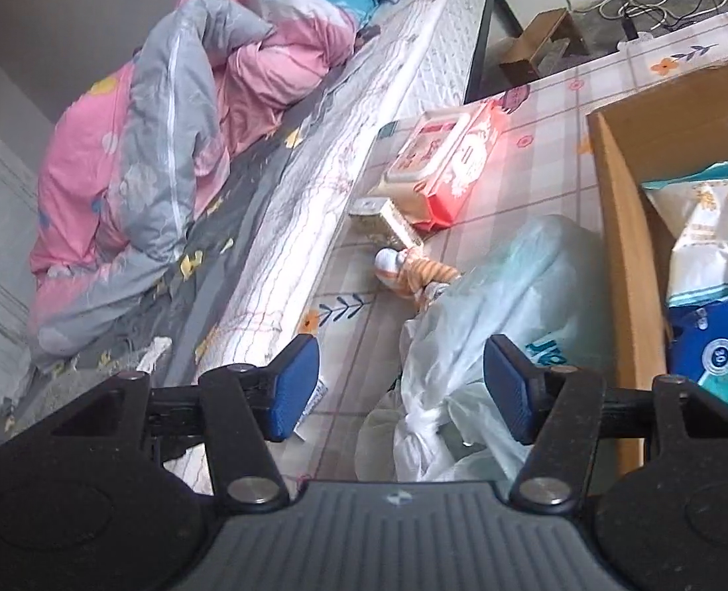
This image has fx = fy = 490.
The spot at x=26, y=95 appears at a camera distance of 294.7 centimeters.
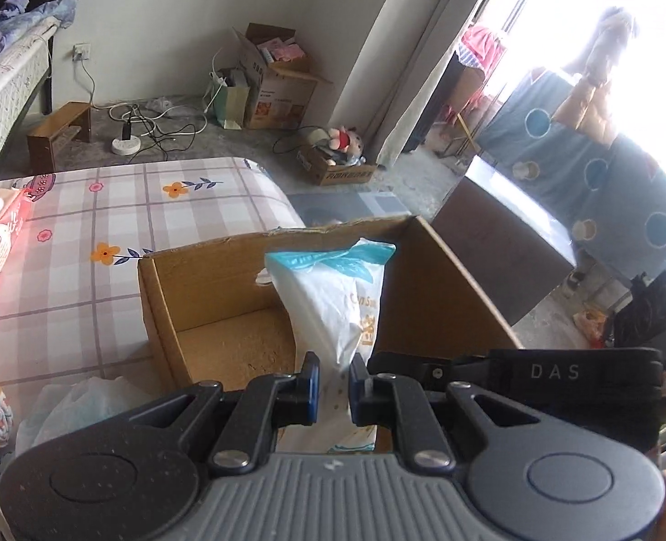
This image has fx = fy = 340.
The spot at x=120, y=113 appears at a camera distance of 128.9 centimeters.
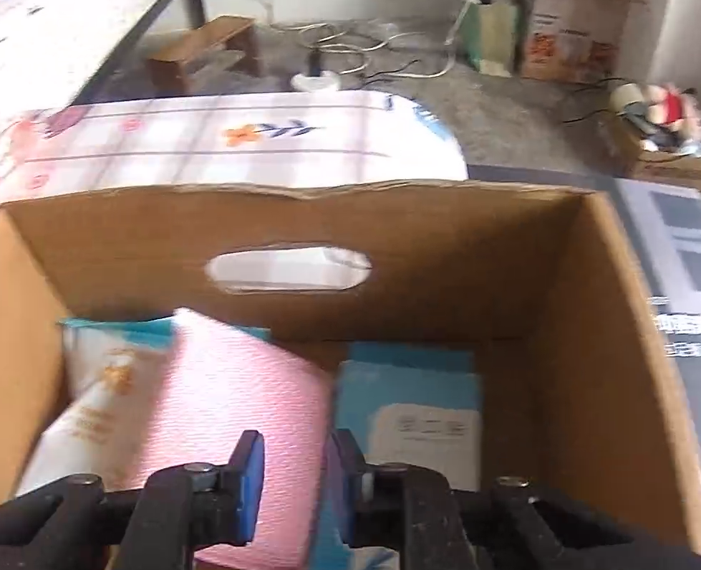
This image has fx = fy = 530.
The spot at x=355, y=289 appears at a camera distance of 27.5 centimeters.
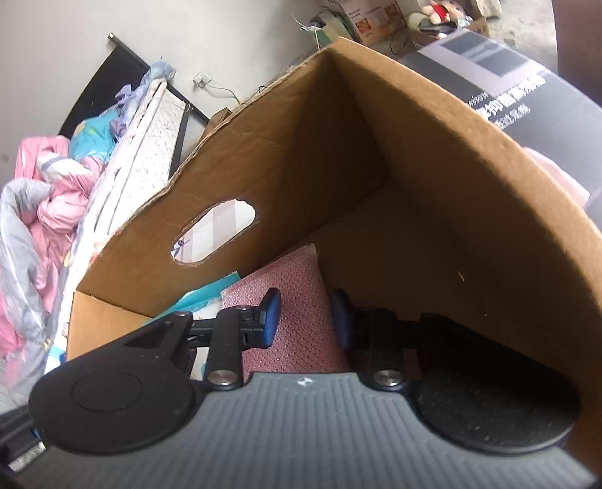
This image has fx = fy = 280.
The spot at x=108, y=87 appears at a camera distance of 125.3 centimeters.
